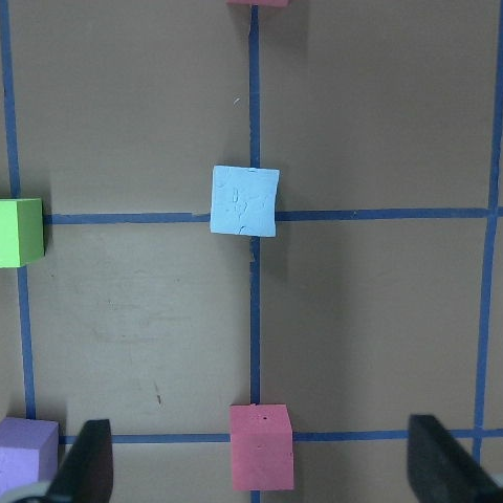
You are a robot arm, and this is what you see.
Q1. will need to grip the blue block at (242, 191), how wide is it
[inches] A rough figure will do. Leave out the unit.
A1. 2

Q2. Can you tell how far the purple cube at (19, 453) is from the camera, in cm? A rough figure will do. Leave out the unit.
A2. 47

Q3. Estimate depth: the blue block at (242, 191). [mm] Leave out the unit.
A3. 431

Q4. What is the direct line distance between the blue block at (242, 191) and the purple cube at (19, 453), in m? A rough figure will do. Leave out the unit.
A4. 0.33

